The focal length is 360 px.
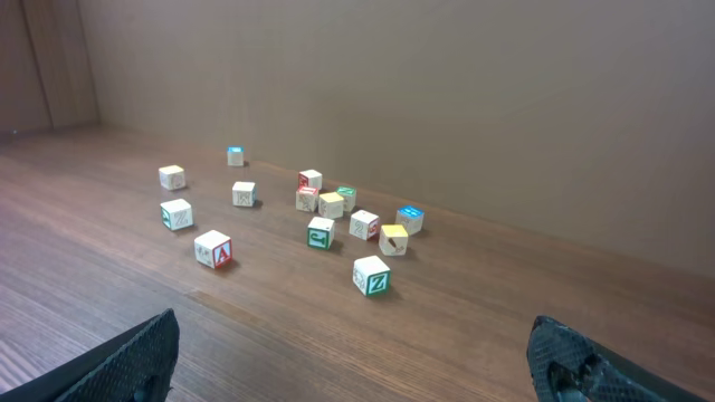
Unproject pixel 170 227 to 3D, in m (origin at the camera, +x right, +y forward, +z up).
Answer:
(-0.247, 0.485, -0.037)

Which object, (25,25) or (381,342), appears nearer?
(381,342)

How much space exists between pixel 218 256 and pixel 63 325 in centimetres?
15.0

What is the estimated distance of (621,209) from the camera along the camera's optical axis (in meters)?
0.524

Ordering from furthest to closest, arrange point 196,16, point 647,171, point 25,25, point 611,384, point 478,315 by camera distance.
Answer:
point 25,25
point 196,16
point 647,171
point 478,315
point 611,384

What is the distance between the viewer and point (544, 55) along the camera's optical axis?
50.0 centimetres

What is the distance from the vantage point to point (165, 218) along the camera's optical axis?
48.6 centimetres

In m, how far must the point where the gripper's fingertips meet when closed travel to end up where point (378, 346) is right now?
0.262

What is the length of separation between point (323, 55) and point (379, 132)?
6.57 inches

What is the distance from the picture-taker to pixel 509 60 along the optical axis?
520mm

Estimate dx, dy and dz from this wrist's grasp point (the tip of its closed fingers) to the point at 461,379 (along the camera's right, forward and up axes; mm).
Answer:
(93, 215, -120)

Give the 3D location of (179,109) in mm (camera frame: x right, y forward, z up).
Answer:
(-401, 828, 206)

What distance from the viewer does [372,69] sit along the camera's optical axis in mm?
608

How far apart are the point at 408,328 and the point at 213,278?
0.219 m

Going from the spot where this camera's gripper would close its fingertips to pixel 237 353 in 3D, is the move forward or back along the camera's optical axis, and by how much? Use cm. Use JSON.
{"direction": "forward", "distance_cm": 21.8}

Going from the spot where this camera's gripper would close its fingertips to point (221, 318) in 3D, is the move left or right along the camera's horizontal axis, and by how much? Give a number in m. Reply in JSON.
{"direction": "left", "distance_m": 0.127}

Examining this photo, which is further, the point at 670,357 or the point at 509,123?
the point at 509,123

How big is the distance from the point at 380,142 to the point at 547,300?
14.30 inches

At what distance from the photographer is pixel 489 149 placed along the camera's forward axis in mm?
573

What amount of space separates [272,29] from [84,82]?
60.1cm

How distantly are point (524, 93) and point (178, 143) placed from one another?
0.719 meters

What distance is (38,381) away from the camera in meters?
0.060

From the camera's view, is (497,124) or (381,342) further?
(497,124)

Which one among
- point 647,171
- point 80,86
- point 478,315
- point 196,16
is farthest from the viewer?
point 80,86

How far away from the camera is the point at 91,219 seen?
1.615 feet

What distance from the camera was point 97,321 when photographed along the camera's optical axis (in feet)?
1.086

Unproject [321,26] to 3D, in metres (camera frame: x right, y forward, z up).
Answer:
(-0.056, 0.619, 0.298)
